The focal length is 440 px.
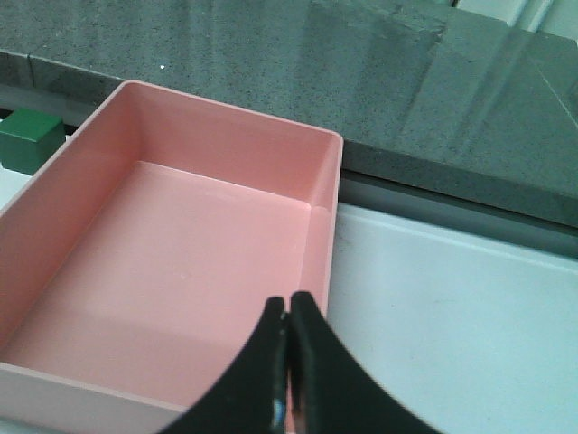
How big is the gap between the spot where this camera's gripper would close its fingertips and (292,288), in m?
0.333

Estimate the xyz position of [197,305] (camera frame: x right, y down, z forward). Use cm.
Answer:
(-8.1, 9.0, 40.8)

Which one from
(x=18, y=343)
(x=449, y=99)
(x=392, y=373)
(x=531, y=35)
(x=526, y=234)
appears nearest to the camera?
(x=18, y=343)

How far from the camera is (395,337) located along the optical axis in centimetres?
43.3

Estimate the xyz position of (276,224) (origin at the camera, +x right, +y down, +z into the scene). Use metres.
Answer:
(-0.011, 0.021, 0.507)

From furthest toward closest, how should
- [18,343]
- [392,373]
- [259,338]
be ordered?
[392,373], [18,343], [259,338]

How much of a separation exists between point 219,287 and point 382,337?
0.165m

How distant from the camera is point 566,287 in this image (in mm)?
538

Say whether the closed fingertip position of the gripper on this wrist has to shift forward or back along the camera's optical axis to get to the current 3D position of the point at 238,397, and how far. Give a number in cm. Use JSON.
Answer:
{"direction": "back", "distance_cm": 4.7}

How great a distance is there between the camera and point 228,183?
0.541 meters

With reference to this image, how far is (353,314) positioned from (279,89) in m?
0.281

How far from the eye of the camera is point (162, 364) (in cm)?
36.1

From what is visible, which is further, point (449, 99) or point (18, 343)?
point (449, 99)

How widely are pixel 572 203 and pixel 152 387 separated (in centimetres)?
48.2

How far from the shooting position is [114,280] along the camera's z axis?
0.408m

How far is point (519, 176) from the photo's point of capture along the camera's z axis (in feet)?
1.681

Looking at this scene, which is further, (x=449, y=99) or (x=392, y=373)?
(x=449, y=99)

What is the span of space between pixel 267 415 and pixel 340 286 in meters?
0.408

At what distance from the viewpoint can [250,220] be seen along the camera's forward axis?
1.649ft

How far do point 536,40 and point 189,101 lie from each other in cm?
80.5

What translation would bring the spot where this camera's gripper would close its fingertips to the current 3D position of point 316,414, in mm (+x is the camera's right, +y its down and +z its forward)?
(1, -2, -51)

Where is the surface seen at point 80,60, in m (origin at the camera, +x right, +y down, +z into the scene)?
(-0.227, -0.162, 0.497)

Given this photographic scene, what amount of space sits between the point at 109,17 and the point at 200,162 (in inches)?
9.57

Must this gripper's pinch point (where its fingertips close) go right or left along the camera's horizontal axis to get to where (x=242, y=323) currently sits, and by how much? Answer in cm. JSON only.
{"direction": "left", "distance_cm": 4.3}

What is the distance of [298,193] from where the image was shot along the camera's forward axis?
539mm

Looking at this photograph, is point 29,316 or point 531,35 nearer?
point 29,316

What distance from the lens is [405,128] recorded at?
542 millimetres
